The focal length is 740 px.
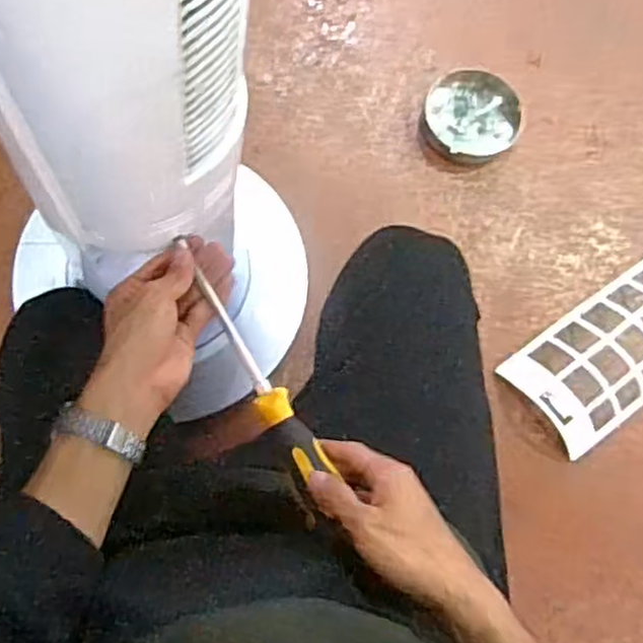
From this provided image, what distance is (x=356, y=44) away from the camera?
3.275 feet

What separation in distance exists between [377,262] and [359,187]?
0.27 meters

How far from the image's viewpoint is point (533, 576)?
2.799ft

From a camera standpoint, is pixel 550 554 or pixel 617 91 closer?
pixel 550 554

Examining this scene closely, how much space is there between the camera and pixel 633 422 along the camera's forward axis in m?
0.91

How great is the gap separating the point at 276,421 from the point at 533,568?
1.538ft

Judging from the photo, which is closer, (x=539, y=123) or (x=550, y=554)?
(x=550, y=554)

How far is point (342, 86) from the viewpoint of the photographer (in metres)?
0.98

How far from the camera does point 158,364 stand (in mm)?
502

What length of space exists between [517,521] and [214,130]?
603 mm

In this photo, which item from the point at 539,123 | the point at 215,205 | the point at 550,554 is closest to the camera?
the point at 215,205

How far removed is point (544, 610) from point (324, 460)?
0.45 m

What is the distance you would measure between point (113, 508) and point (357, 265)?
1.114ft

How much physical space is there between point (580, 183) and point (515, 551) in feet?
1.52

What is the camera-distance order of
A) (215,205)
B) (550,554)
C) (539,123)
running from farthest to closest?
(539,123) > (550,554) > (215,205)

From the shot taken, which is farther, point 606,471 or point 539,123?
point 539,123

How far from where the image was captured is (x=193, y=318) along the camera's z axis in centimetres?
54.2

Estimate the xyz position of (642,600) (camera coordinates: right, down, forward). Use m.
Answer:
(0.341, 0.307, 0.863)

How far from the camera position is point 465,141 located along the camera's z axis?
3.159ft

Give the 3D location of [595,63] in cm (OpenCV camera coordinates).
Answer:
(34.8, -33.6, 104.8)

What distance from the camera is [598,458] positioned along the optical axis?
89.1 centimetres

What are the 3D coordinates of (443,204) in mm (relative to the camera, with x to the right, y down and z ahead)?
(142, -142, 946)

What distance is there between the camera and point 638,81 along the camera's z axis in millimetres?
1054
